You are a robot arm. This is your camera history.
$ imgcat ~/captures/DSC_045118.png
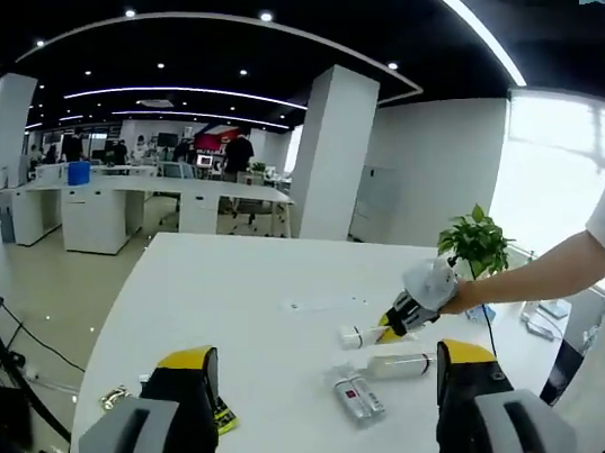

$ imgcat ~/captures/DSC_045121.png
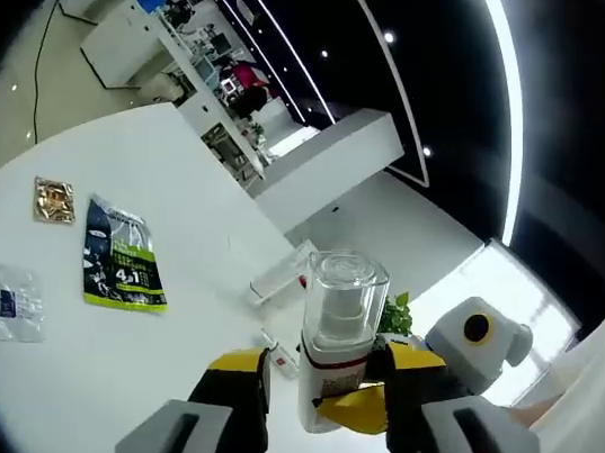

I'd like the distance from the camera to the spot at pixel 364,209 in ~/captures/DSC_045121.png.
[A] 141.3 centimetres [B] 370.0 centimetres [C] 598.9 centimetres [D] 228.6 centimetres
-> B
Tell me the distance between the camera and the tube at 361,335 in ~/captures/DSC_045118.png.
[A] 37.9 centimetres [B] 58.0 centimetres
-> A
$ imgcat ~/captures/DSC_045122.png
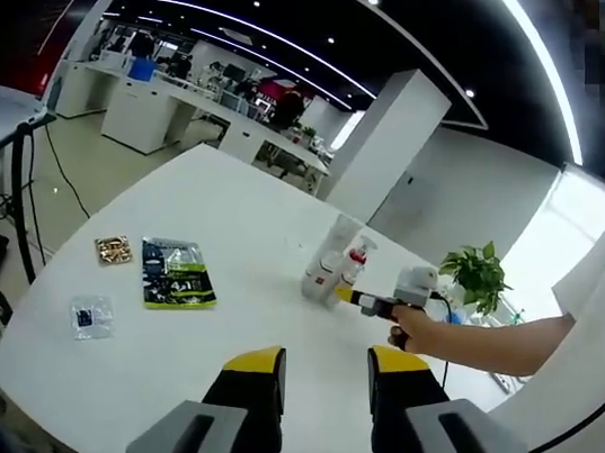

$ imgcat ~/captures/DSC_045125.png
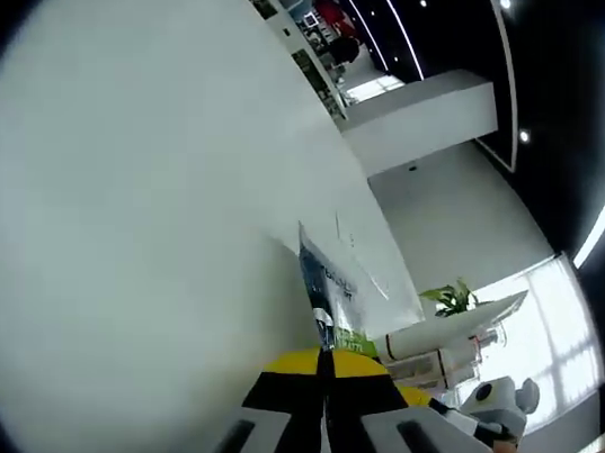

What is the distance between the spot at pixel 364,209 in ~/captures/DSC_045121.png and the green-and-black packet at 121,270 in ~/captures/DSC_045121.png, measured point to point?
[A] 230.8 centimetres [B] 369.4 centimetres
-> B
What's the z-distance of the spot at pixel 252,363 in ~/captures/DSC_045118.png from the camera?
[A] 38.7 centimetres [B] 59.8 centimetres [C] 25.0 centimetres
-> A
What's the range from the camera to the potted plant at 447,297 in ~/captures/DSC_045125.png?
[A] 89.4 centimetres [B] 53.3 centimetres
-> A
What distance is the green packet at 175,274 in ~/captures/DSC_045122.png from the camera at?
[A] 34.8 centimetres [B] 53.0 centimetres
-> A
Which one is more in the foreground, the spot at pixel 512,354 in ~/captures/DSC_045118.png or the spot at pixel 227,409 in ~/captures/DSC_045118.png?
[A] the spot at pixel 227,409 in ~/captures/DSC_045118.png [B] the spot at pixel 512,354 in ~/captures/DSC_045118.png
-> A
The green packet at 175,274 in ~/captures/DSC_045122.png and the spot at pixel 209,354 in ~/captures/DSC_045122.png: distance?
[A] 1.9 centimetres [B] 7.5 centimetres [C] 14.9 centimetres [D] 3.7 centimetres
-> C
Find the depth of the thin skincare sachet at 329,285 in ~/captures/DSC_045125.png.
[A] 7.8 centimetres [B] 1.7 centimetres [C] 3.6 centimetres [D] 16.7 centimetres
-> D
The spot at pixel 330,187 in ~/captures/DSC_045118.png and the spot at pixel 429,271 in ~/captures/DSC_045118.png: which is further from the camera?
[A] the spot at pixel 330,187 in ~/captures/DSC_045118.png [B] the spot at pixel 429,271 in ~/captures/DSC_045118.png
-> A
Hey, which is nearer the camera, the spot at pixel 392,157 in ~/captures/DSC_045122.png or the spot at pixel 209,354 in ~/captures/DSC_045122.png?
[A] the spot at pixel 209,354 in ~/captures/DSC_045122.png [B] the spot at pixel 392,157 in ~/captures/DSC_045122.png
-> A
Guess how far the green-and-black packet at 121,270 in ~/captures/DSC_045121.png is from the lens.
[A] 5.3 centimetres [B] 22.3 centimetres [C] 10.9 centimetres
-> B
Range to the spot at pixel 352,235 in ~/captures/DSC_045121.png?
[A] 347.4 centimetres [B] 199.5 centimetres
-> A
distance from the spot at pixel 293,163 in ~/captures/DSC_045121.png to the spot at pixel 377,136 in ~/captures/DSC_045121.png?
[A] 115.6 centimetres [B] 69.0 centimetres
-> A
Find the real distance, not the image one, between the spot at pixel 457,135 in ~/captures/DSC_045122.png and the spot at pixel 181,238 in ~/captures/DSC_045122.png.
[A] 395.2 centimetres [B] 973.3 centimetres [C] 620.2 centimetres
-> A
